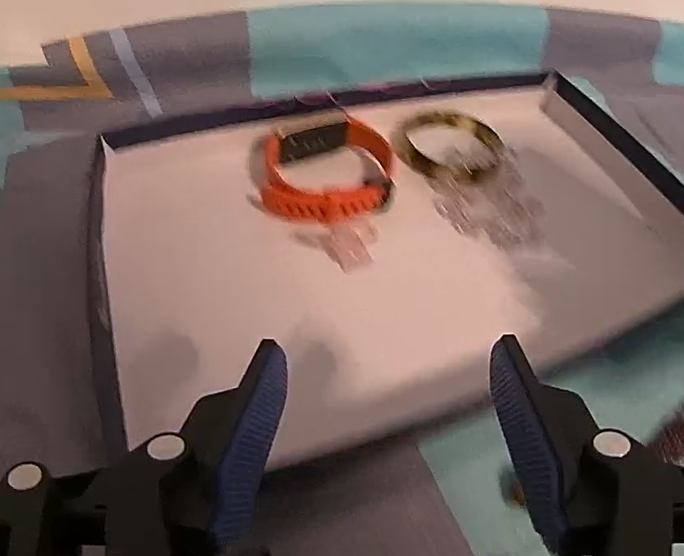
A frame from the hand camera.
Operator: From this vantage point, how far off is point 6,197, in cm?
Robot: I'd estimate 23.3 centimeters.
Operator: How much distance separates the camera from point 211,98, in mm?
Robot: Maybe 324 millimeters.
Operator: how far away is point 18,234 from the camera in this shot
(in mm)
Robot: About 217 millimeters.
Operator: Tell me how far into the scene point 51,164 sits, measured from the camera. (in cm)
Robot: 25.3 centimeters, roughly.
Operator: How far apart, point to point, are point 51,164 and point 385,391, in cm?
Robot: It's about 22.5 centimeters.
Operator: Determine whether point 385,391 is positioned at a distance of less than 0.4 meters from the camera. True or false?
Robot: True.
